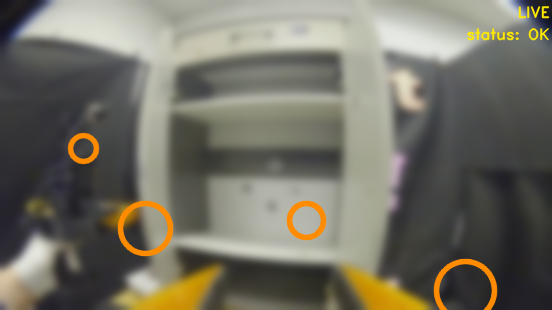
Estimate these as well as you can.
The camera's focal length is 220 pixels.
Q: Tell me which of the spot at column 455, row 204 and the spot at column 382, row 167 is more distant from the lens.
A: spot at column 455, row 204
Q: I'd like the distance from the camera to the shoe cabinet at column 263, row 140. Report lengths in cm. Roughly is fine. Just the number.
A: 85
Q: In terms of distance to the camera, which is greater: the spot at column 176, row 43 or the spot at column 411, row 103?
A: spot at column 411, row 103
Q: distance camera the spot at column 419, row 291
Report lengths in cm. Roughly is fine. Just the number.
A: 86
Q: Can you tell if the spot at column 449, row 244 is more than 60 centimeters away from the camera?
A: Yes.
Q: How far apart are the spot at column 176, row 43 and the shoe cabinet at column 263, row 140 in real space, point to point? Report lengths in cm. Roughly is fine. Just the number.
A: 54
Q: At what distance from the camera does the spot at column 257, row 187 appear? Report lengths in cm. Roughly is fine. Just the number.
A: 85
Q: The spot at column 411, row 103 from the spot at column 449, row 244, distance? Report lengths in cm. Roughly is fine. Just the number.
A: 93
